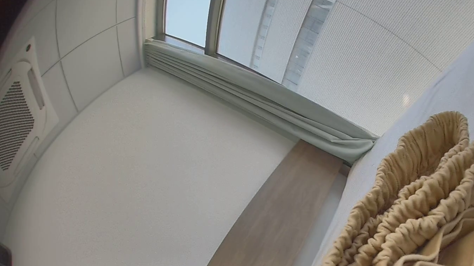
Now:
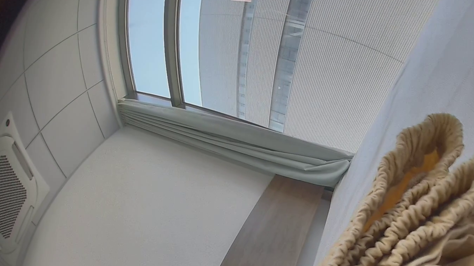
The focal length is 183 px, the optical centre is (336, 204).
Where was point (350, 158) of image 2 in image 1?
[374, 140]
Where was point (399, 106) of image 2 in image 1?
[440, 106]
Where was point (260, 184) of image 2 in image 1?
[284, 146]
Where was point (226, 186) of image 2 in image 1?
[250, 142]
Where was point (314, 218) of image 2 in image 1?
[331, 187]
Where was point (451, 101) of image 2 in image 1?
out of view
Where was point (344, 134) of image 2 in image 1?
[373, 116]
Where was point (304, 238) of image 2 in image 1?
[321, 203]
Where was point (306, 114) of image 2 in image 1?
[342, 90]
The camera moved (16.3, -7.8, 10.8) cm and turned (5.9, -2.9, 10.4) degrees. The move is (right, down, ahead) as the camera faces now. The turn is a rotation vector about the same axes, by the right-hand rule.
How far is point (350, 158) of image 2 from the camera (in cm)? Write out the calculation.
In image 1: (374, 140)
Lens distortion: small
Without the rotation = (374, 140) rotated by (-5.9, 2.9, -10.4) degrees = (372, 153)
Disparity in x = 372 - 350 = 22 px
Pixels from centre = 372 - 336 = 36 px
Depth = (focal length * move right - pixels from centre * move ahead) / disparity = (183 * 16.3 - 36 * 10.8) / 22 = (2982.9 - 388.8) / 22 = 2594.1 / 22 = 117.9 cm
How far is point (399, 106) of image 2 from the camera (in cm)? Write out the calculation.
In image 1: (440, 106)
Lens distortion: too large to triangulate
Depth by eye ≈ 49.8 cm
